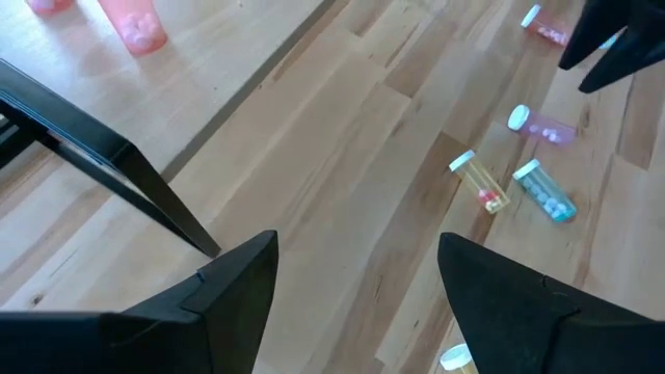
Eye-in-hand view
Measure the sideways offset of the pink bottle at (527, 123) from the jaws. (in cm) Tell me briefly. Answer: Estimate: 20.6 centimeters right.
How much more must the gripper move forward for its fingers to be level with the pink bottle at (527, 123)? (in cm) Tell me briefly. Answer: That'd be 28.4 centimeters.
